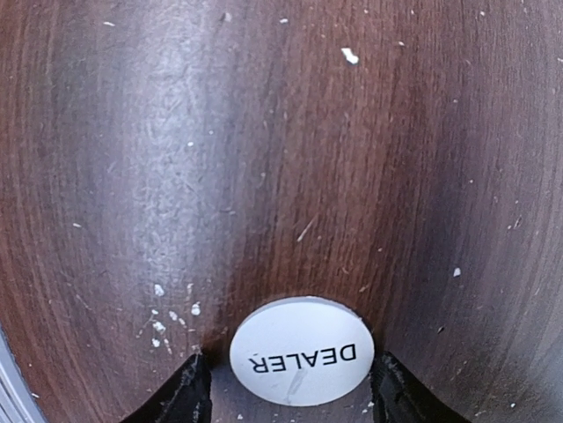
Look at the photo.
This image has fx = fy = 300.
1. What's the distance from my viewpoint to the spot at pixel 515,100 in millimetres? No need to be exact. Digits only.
70
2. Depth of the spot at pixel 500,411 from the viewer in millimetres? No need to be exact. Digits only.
104
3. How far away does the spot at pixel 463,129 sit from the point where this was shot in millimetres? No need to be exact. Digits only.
73
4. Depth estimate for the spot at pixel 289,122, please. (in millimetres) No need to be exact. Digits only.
74
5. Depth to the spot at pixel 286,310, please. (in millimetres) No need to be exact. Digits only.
86
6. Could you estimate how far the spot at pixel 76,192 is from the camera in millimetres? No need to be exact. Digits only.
80
